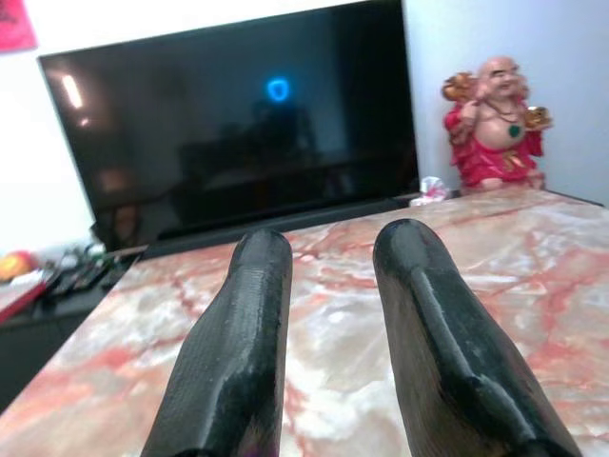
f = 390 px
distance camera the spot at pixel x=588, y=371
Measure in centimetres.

31.6 centimetres

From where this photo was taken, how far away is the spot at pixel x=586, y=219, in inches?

24.0 inches

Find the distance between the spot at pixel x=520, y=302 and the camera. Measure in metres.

0.428 metres

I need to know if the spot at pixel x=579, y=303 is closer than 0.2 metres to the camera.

No

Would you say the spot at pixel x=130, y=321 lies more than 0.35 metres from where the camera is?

Yes

